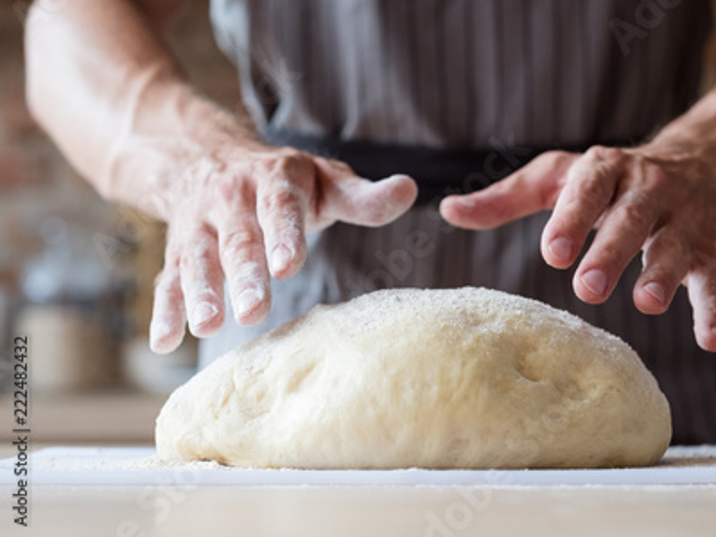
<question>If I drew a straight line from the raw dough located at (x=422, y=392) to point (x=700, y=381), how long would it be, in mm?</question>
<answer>317</answer>
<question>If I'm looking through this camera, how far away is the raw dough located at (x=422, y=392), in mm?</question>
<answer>827</answer>
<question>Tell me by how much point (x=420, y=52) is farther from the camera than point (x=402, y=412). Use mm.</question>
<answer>302</answer>
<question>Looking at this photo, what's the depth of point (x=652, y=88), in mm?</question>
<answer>1148</answer>
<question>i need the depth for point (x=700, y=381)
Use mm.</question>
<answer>1089</answer>
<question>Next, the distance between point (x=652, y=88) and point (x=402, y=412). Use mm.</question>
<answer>411</answer>
